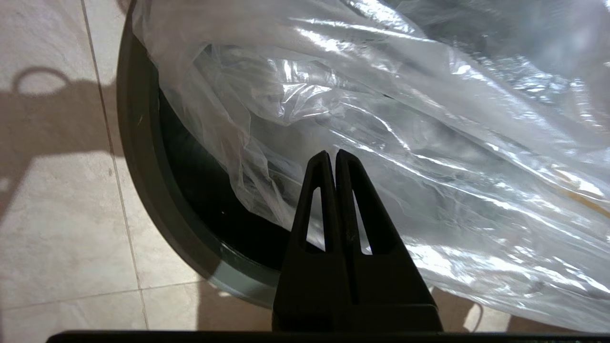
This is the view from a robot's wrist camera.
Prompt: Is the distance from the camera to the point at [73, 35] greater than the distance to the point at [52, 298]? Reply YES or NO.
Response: NO

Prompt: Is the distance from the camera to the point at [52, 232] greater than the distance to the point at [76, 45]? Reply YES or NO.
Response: YES

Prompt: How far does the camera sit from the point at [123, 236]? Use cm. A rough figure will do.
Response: 45

